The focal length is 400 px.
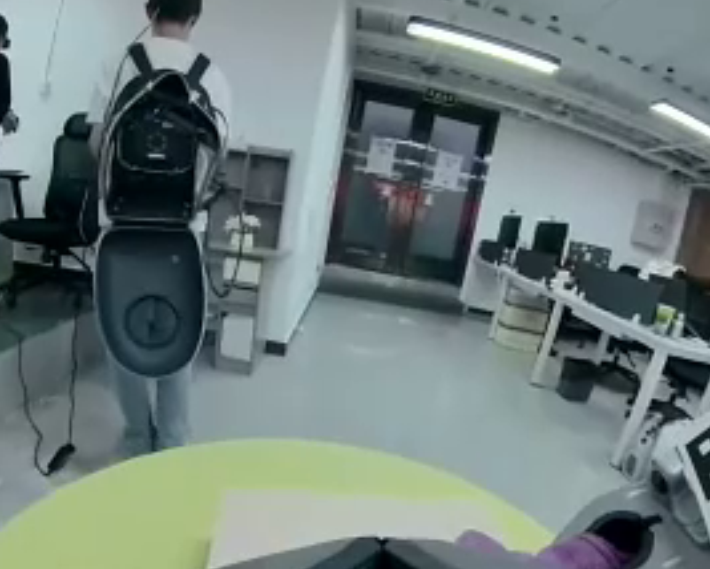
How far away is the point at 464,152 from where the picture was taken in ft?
15.256

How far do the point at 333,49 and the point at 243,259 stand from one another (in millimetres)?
1461

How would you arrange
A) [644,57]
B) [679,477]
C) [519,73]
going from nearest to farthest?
[679,477], [644,57], [519,73]

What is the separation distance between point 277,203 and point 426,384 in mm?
1503

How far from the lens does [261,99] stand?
2.359 m

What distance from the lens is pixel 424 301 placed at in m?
4.788

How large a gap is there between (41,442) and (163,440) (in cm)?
54.1

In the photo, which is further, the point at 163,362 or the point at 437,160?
the point at 437,160

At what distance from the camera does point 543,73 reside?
361.6 centimetres

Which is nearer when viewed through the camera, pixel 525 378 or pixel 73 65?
pixel 73 65

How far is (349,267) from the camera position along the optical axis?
4.902 meters

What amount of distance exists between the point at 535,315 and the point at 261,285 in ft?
9.141

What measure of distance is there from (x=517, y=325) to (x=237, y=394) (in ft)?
9.533

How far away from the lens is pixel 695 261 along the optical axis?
4.375 metres

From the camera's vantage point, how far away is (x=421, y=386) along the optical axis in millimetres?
2558

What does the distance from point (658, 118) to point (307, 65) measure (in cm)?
379.9

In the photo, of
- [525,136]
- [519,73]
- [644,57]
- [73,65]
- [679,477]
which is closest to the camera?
[679,477]

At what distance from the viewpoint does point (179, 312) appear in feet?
3.871

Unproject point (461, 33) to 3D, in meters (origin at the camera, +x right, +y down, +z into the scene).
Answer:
(0.731, -1.836, 2.649)

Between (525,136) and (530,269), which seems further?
(525,136)

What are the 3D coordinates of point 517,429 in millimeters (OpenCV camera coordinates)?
(960, 849, 2151)

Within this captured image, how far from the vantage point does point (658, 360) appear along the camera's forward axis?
163.2cm

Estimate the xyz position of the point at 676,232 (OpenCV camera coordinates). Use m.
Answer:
(4.293, -0.826, 4.490)
